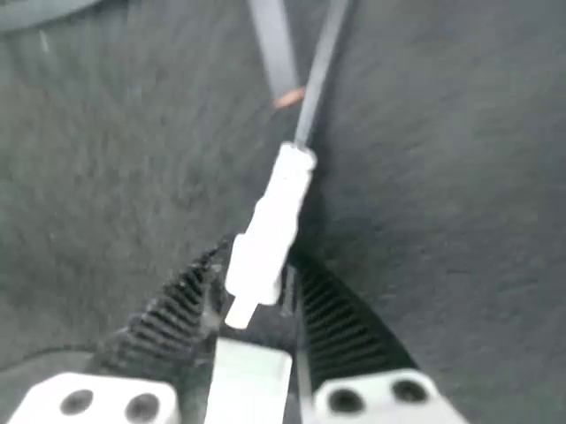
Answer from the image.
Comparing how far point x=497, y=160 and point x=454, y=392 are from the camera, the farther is point x=454, y=392.
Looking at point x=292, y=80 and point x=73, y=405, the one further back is point x=292, y=80.
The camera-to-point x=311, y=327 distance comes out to 9.6 cm.
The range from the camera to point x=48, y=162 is 11.2 cm.
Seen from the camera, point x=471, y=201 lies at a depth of 10.9 cm.
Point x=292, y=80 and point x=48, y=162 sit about 7.2 cm from each other.
